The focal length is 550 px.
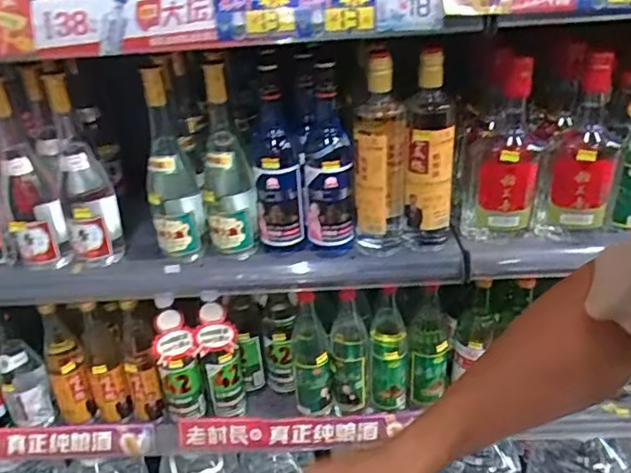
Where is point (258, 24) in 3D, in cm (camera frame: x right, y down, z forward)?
(-6.1, -22.7, 59.1)

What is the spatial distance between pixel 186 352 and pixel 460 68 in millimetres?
583

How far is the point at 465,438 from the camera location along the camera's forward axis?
406 mm

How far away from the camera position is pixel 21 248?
0.770 meters

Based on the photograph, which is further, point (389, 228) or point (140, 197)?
point (140, 197)

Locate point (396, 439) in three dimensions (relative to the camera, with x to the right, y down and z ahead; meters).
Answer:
(0.059, 0.148, 0.407)

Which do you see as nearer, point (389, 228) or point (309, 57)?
point (309, 57)

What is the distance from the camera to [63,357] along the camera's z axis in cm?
94.8

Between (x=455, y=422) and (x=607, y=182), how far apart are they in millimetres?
480

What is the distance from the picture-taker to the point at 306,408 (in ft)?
3.044

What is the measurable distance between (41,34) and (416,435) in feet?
1.945

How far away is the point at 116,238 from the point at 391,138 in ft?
1.427

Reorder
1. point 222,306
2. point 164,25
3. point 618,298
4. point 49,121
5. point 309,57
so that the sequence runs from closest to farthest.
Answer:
point 618,298
point 164,25
point 309,57
point 49,121
point 222,306

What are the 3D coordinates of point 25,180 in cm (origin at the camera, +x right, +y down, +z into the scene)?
(-39.1, -7.6, 73.1)

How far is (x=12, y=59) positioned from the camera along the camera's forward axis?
62.6 cm

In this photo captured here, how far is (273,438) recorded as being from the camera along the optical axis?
940 mm

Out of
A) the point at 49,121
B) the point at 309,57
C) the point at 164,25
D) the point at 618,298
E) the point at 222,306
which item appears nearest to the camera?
the point at 618,298

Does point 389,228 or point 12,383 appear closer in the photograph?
point 389,228

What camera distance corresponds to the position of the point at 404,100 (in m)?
0.694

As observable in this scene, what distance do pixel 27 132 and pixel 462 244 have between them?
0.656 metres

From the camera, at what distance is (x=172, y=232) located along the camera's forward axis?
2.481ft

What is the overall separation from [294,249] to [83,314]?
387mm

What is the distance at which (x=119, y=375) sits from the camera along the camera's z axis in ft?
2.984
